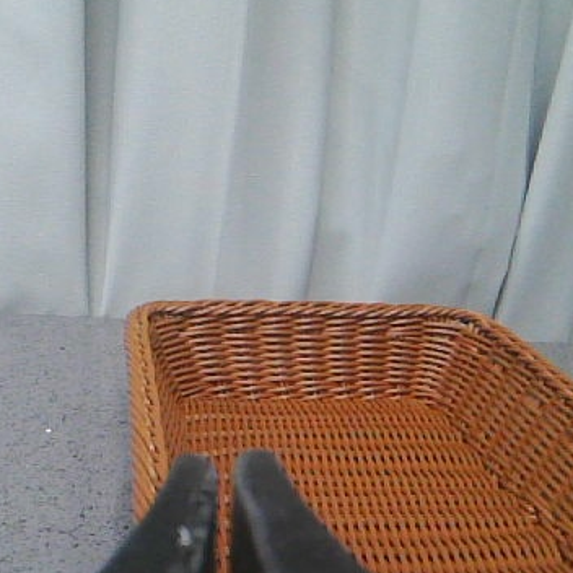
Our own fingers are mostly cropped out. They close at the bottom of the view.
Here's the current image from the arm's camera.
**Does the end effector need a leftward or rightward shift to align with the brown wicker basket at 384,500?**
The brown wicker basket at 384,500? right.

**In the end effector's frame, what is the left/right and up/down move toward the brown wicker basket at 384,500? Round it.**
It's 9 cm right and 16 cm down.

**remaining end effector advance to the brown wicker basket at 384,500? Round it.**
Around 26 cm forward.

